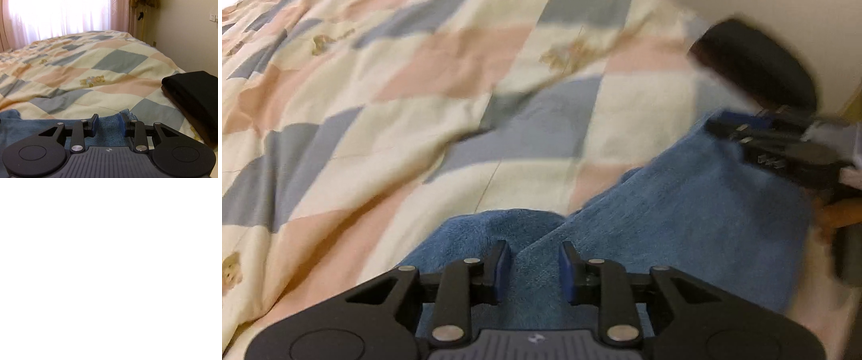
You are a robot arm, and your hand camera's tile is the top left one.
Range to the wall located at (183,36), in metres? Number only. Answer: 1.043
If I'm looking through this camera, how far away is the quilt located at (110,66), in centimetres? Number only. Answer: 38.9
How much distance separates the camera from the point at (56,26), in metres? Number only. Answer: 1.346
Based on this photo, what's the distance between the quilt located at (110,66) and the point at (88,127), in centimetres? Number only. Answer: 32.3
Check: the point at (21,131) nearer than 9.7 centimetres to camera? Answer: No.
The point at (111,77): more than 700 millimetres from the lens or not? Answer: No.
